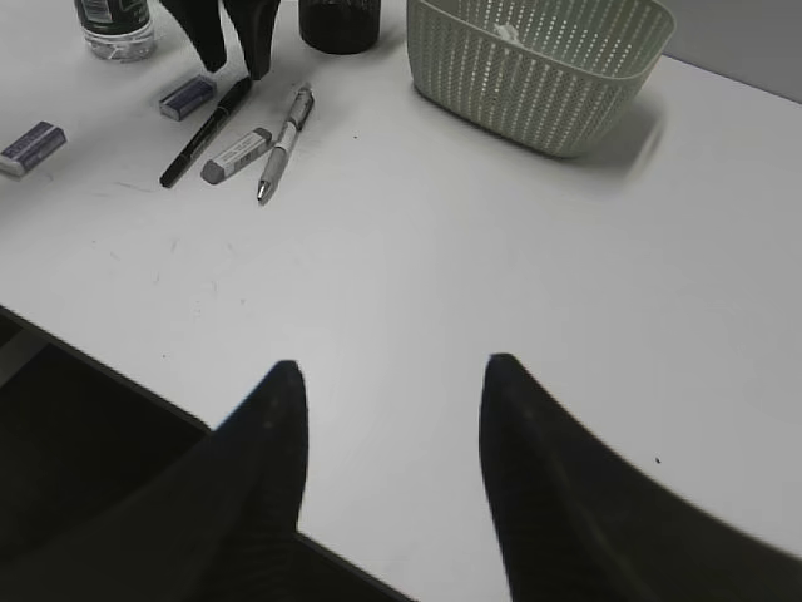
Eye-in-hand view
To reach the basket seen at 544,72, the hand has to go right.
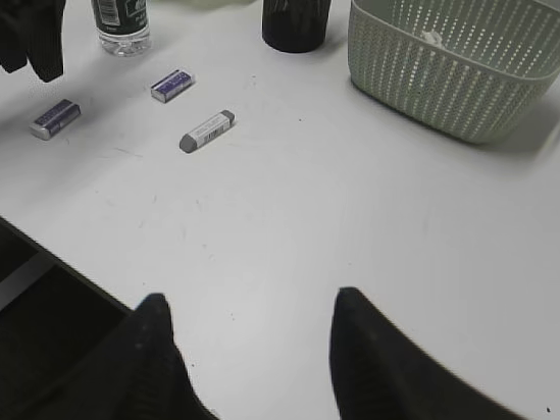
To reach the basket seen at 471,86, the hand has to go right.
